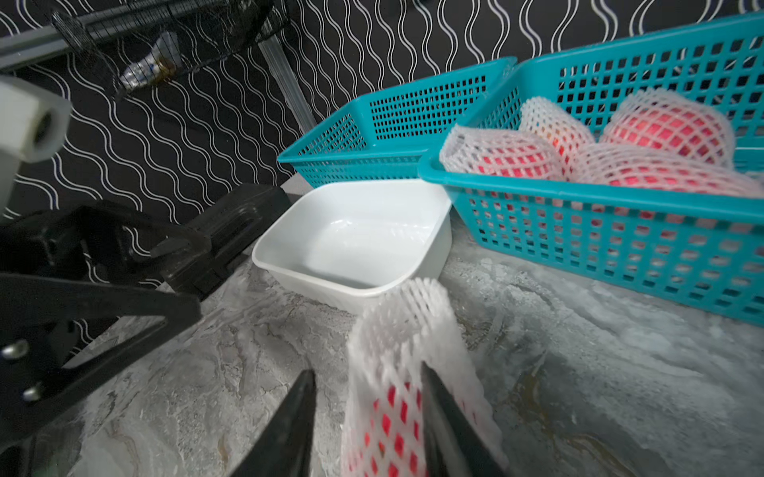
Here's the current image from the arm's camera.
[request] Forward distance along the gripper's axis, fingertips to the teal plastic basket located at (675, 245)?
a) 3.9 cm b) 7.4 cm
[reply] b)
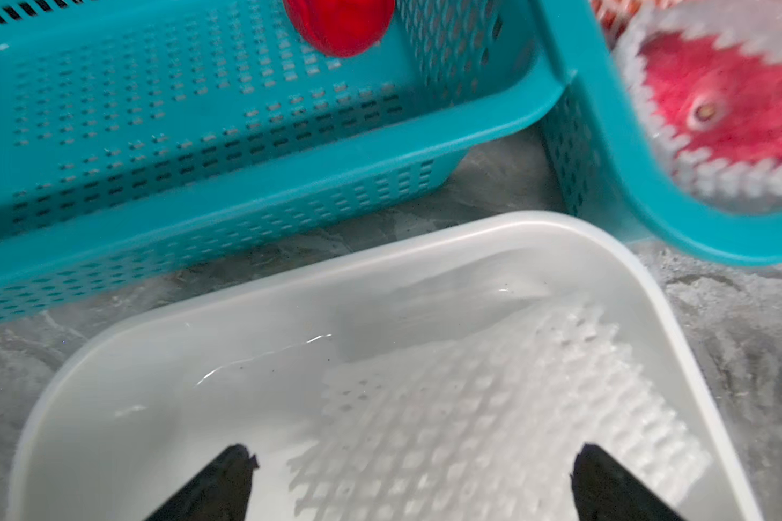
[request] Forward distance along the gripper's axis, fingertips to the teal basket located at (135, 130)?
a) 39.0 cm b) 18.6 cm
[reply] b)
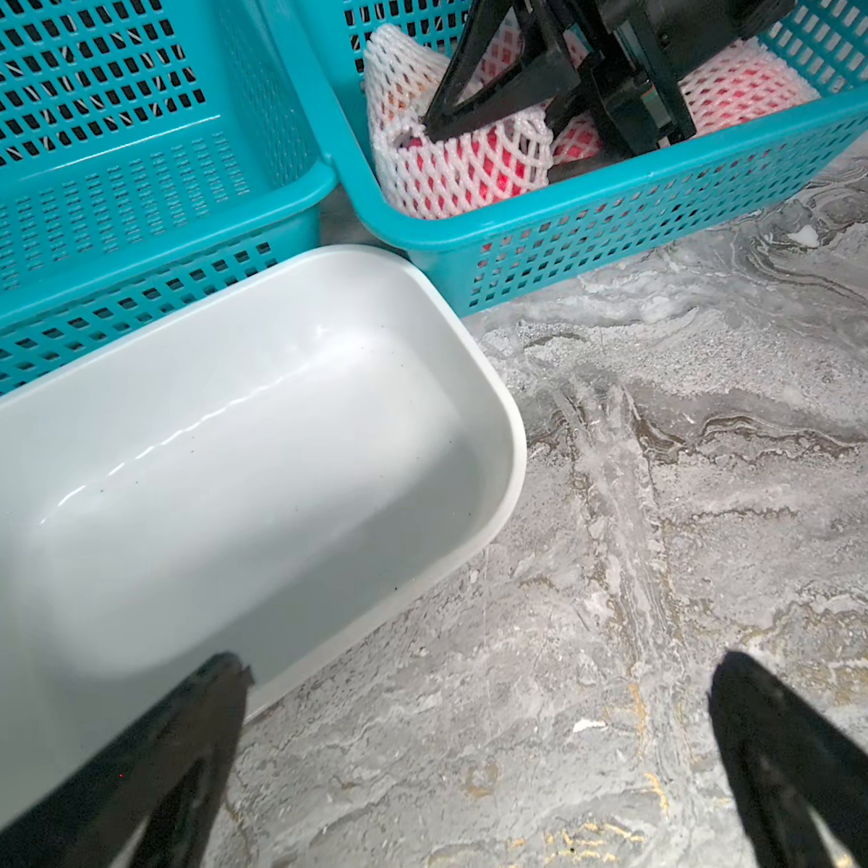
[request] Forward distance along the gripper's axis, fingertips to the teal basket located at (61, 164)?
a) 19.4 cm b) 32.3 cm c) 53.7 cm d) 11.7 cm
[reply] b)
